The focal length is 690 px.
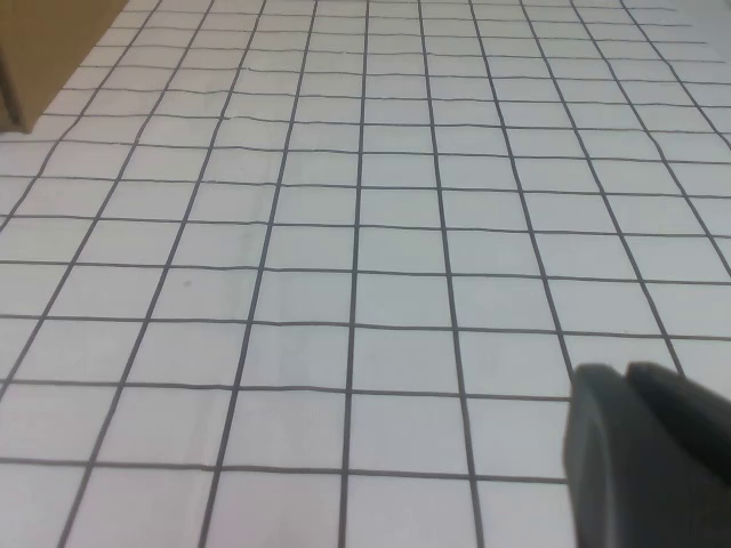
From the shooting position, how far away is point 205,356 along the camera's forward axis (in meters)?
0.30

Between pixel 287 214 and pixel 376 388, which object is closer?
pixel 376 388

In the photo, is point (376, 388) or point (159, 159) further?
point (159, 159)

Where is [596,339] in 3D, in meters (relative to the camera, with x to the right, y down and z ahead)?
(0.108, 0.026, 0.313)

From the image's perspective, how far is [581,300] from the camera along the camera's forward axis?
1.088 ft

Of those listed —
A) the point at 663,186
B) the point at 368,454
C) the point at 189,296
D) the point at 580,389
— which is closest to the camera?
the point at 580,389

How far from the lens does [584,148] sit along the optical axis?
1.438ft

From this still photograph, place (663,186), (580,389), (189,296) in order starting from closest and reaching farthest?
(580,389), (189,296), (663,186)

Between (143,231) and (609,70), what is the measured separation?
368mm

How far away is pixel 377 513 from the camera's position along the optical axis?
246mm

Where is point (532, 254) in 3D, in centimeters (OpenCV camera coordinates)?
(9.1, -1.4, 35.8)

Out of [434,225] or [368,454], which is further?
[434,225]

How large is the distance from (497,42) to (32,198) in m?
0.37

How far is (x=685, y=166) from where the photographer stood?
42.5 cm

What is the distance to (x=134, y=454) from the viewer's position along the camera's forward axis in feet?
0.86

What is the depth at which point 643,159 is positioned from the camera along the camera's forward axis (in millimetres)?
430

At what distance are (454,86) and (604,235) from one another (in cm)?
18.7

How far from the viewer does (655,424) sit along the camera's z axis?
3.57 inches

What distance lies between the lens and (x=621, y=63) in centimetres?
53.5

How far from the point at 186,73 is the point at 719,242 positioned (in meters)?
0.37

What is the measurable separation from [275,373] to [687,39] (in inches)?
18.82

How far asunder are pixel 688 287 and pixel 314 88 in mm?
284

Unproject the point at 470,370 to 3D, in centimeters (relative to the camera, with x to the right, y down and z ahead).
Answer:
(4.9, 3.8, 29.7)
